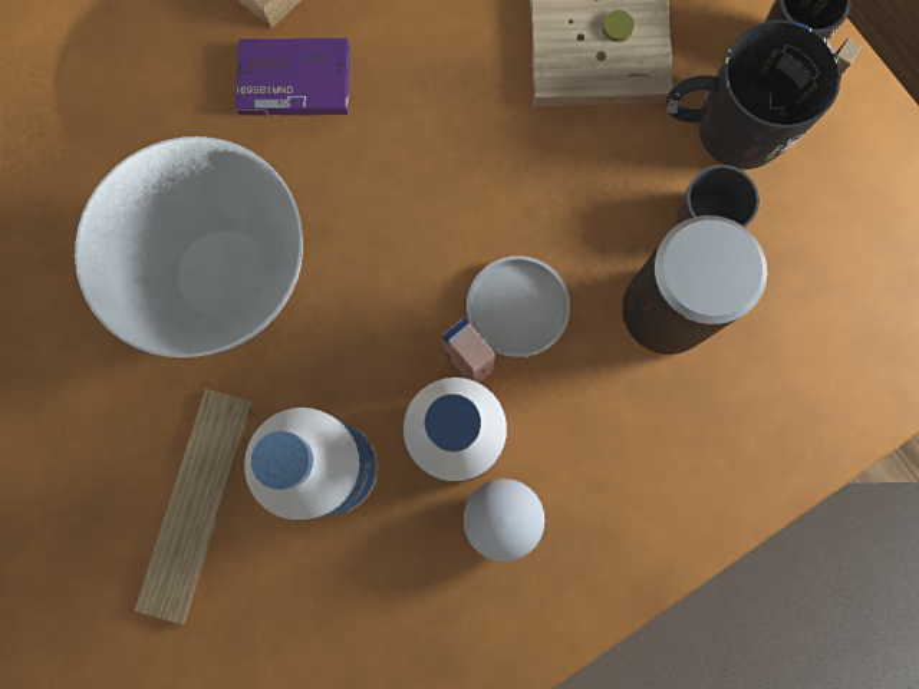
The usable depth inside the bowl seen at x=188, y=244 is 8 centimetres.
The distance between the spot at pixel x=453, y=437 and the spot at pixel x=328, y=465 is 7 centimetres.
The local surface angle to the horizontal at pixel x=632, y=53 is 0°.
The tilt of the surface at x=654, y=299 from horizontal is 90°.
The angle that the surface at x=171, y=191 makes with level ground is 60°.
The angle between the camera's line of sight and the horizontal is 80°.
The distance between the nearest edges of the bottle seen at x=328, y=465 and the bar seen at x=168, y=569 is 4 centimetres.
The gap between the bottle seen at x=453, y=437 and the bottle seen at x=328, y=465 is 3 centimetres.
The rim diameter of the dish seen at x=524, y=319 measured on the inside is 7 centimetres.
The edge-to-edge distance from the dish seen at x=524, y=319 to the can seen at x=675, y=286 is 4 centimetres.
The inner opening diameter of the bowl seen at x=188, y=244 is 14 centimetres.
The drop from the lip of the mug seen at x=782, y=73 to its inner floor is 8 centimetres.
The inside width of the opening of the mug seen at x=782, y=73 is 7 centimetres.
